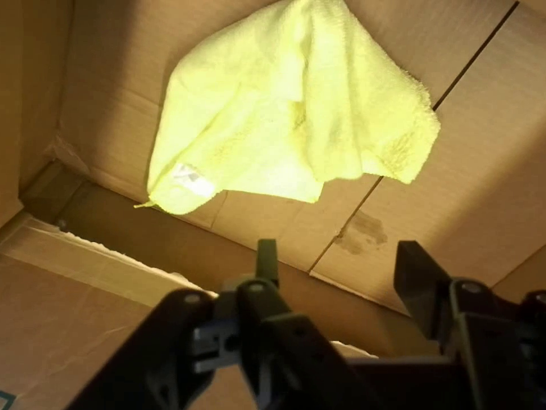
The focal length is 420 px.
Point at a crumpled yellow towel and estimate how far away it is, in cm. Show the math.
Location: (266, 125)
Edges: (161, 114), (426, 89)
Size in pixels = √((426 - 161)² + (114 - 89)²) = 266 px
Actual size ≈ 20.6 cm
Distance = focal length × actual size / size in pixels = 420 × 20.6 / 266 = 32.5 cm
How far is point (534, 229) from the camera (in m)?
0.383
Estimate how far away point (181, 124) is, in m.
0.344
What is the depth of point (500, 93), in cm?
31.5
